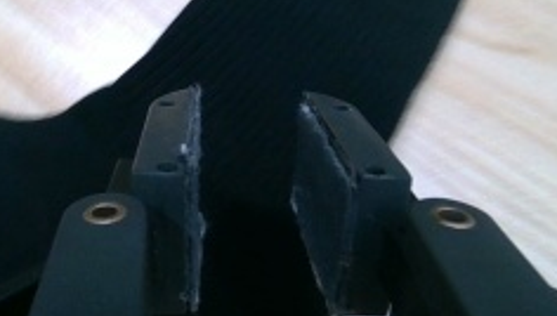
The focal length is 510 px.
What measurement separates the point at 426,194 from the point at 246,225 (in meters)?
0.057

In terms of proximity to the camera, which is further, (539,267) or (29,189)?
(539,267)

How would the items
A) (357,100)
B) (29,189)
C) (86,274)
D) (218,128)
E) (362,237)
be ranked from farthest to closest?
(357,100) > (218,128) > (29,189) > (362,237) > (86,274)

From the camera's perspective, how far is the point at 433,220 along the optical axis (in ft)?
0.240

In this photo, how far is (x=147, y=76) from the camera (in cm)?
14.5

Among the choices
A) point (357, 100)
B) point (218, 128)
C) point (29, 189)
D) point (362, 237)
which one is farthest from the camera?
point (357, 100)

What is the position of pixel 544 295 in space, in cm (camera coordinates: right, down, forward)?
(2.8, 1.5, 6.1)

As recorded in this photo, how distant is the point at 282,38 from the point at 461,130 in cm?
6.0

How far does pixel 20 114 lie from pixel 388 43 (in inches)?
4.50

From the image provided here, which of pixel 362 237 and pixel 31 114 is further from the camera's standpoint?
pixel 31 114

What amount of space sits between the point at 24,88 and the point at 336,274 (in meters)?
0.107

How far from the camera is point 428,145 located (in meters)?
0.155

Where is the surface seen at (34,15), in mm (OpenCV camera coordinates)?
(-77, -45, 150)

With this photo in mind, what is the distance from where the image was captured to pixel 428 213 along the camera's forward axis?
2.94 inches

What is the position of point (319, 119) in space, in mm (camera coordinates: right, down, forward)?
(7, -7, 95)

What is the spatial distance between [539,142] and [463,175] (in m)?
0.028

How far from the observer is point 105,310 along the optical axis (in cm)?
5.3

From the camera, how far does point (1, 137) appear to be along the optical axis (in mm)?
118

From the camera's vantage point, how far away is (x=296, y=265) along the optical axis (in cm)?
11.3

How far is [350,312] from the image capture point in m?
0.084

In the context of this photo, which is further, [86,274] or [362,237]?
[362,237]

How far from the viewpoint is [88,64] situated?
146 mm
